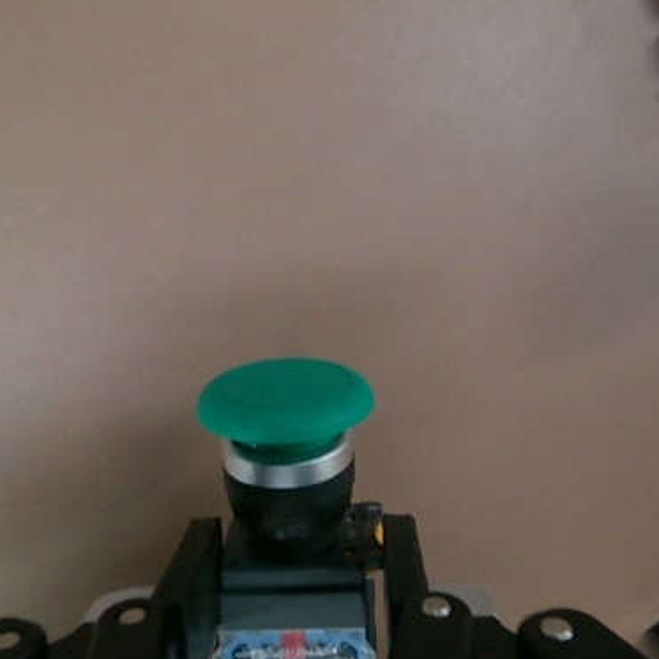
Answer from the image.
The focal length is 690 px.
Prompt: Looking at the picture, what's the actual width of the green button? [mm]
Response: 36 mm.

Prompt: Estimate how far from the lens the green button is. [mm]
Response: 136 mm.

